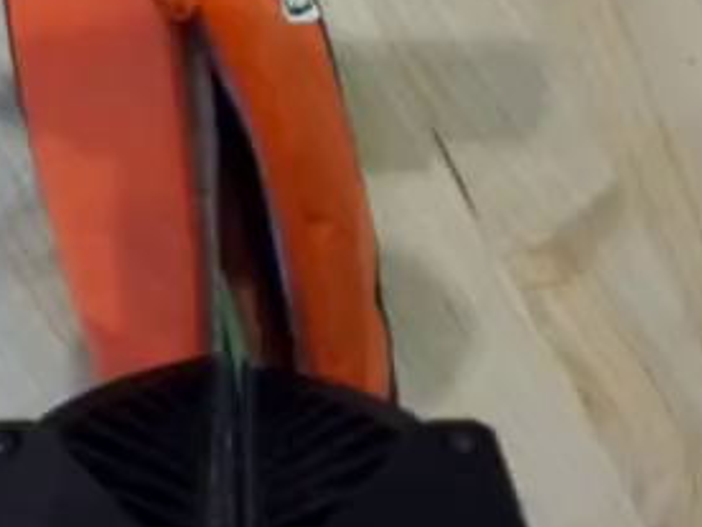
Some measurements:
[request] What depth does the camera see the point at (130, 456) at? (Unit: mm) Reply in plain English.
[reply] The camera is separated from the point at (130, 456) by 157 mm.
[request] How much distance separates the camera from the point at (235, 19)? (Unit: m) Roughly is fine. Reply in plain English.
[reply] From where the picture was taken, the point at (235, 19) is about 0.19 m away.
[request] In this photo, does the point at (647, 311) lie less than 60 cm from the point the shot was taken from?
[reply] yes
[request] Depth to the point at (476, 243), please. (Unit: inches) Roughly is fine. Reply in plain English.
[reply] From the viewpoint of this photo, the point at (476, 243) is 12 in away.
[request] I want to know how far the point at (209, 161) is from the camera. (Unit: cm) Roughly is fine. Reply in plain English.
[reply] Looking through the camera, the point at (209, 161) is about 19 cm away.
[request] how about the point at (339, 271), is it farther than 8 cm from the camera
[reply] yes
